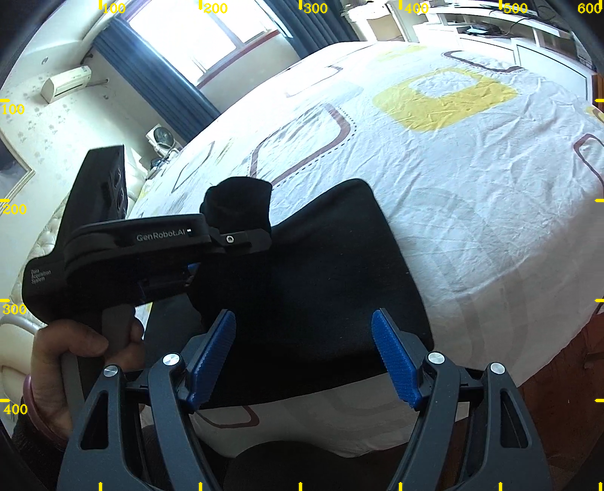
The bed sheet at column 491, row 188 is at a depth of 14.3cm.
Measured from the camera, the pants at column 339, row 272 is 15.6cm away.
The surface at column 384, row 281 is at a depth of 13.7cm.
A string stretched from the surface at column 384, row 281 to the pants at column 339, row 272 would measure 3.3cm.
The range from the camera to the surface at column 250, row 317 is 16.9cm.
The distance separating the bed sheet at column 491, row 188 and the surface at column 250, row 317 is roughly 22.7cm.
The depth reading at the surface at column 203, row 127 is 237.3cm.
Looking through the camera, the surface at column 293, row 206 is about 27.4cm away.
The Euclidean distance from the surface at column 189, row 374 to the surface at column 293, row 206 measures 23.1cm.
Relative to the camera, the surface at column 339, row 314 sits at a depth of 14.3cm.
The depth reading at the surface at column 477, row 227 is 13.8cm.
